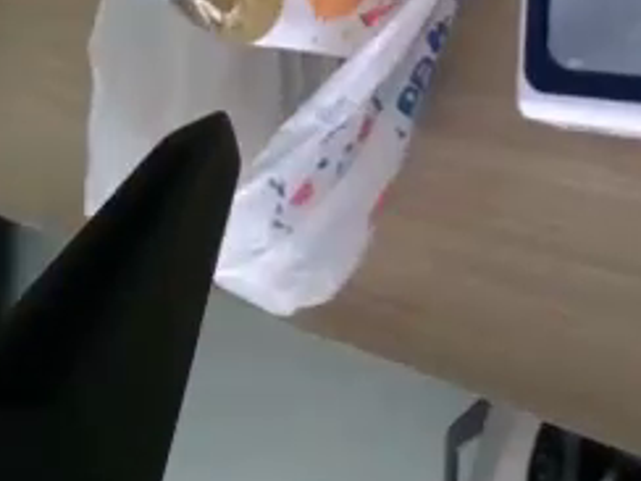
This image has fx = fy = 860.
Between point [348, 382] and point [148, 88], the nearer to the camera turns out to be point [148, 88].
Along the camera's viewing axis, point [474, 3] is 446 millimetres out.
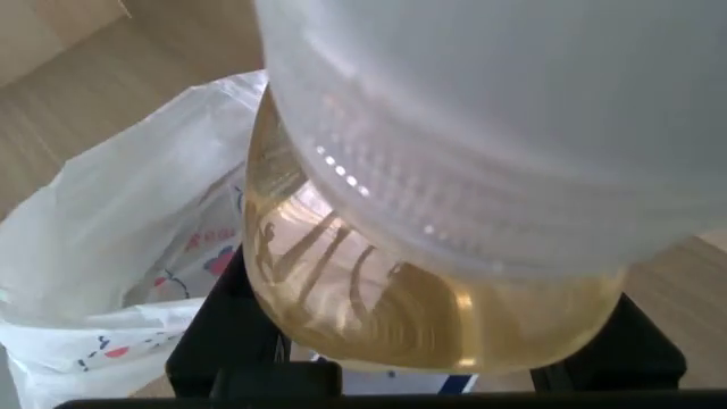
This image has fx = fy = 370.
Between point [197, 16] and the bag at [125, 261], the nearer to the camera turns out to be the bag at [125, 261].
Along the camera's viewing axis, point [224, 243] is 350 millimetres out.
